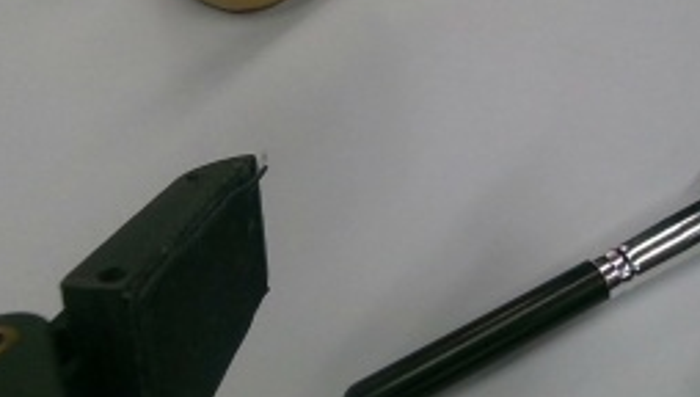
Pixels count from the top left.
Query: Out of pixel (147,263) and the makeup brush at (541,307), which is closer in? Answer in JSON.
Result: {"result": "pixel (147,263)"}
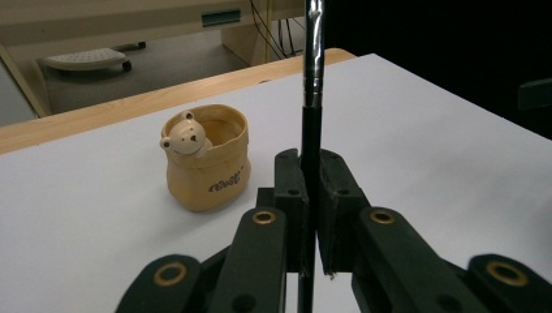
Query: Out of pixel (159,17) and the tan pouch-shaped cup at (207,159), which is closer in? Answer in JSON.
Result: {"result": "tan pouch-shaped cup at (207,159)"}
